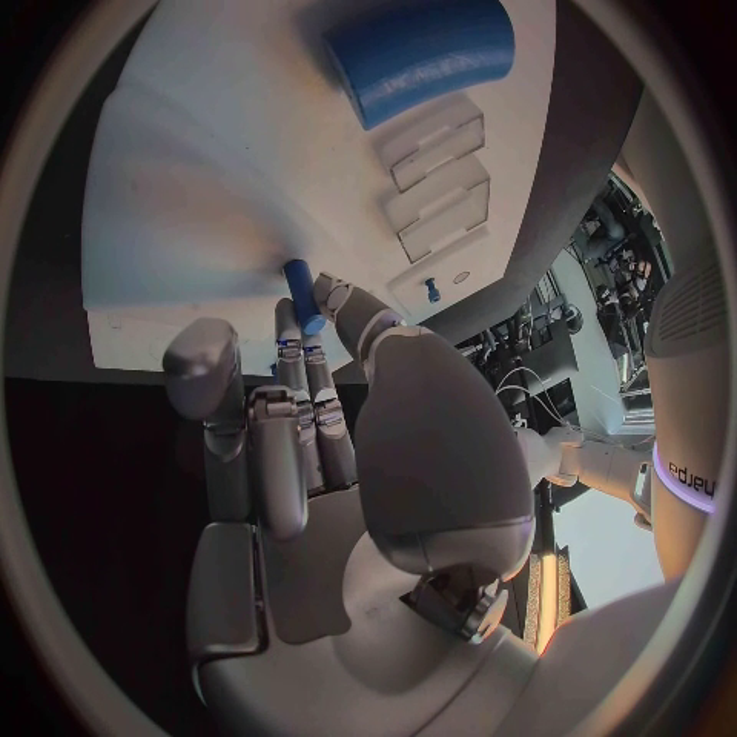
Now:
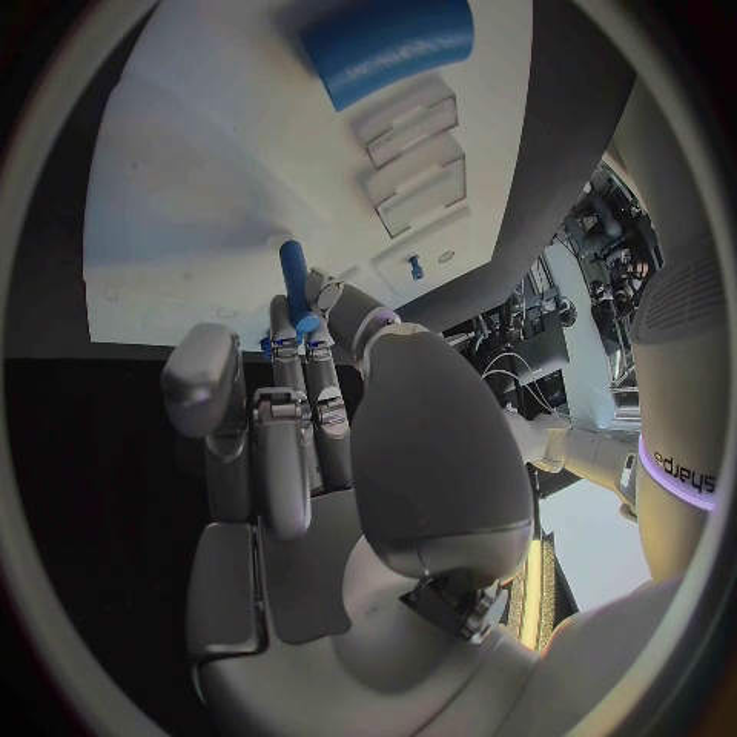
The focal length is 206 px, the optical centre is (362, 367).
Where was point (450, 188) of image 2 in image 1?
[471, 210]
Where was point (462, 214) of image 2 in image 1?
[480, 234]
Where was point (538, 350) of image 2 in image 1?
[546, 360]
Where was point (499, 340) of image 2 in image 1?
[509, 353]
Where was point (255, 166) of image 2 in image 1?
[270, 188]
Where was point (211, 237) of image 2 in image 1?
[221, 264]
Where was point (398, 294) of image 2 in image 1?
[412, 315]
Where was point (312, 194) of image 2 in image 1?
[330, 218]
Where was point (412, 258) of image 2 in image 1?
[428, 281]
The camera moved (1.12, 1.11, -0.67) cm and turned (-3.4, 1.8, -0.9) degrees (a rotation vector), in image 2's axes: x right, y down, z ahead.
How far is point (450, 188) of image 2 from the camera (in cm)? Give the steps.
Same point in image 1: (471, 210)
Lens distortion: too large to triangulate
Depth by eye ≈ 11.7 cm
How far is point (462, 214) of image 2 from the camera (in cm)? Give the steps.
Same point in image 1: (480, 234)
Lens distortion: too large to triangulate
Depth by eye ≈ 16.9 cm
